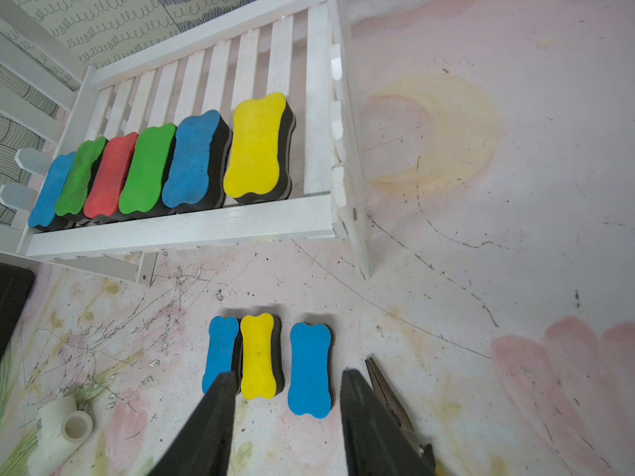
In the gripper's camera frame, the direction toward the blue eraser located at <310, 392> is down.
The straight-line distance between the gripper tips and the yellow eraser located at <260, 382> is 17 centimetres.
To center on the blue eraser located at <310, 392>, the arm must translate right.
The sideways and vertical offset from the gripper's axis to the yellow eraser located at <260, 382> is 2 centimetres to the left and 14 centimetres down.
